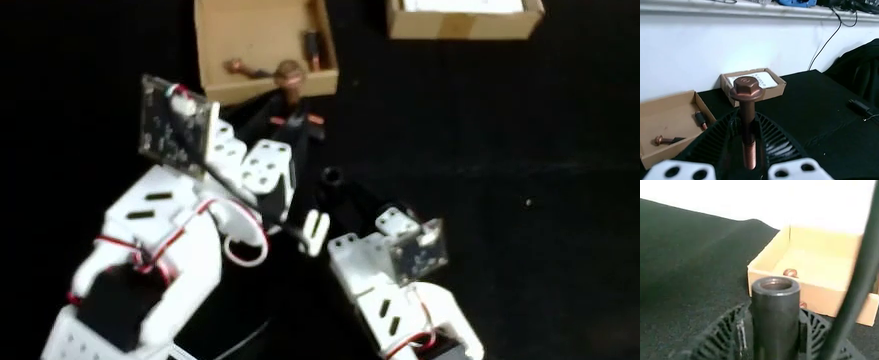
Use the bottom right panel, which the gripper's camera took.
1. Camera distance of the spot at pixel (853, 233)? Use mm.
405 millimetres
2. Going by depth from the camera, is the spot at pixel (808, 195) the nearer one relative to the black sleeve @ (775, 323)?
No
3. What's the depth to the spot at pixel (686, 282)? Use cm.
38.9 centimetres
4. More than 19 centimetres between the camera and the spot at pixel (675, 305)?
Yes
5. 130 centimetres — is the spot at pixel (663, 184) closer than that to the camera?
Yes
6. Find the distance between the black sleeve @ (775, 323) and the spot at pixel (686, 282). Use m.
0.295 metres
